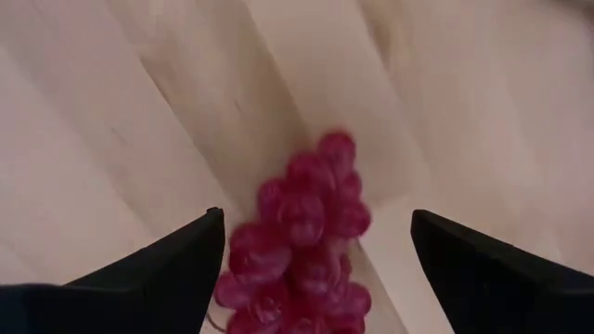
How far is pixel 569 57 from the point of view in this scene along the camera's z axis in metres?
0.132

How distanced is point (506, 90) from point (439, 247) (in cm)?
9.1

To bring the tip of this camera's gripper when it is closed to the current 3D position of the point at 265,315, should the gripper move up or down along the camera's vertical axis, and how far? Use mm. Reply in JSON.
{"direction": "down", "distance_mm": 38}

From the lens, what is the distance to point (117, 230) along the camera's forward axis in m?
0.150

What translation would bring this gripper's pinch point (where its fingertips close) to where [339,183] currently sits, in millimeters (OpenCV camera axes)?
(8, -13, 14)

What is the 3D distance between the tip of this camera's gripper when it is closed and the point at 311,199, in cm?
1.2

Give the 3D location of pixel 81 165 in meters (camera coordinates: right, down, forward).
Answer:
(-0.100, -0.002, 0.141)

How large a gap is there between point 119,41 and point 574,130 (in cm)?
20.9

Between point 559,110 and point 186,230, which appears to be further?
point 559,110

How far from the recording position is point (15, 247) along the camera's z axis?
15.1 cm

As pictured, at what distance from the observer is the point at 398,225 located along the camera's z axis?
0.153m

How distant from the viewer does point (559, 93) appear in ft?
0.448

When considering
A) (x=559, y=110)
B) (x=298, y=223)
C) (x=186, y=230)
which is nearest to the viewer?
(x=186, y=230)

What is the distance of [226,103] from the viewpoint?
0.442 feet

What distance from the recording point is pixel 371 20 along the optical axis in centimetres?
12.6

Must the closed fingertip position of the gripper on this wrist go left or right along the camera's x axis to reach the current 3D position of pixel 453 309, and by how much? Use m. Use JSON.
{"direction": "right", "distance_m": 0.035}

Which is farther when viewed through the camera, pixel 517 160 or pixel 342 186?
pixel 517 160

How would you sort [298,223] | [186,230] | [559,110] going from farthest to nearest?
1. [559,110]
2. [298,223]
3. [186,230]

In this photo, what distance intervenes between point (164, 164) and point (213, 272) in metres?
0.069

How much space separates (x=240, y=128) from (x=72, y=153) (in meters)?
0.079

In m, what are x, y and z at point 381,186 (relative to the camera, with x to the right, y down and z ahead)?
(0.042, 0.009, 0.147)

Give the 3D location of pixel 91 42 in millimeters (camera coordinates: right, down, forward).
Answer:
(-85, -53, 126)

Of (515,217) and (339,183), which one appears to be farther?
(515,217)

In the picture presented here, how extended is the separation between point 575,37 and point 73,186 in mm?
235

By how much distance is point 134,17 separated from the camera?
12.4cm

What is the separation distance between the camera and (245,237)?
0.118 m

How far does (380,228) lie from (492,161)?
62 mm
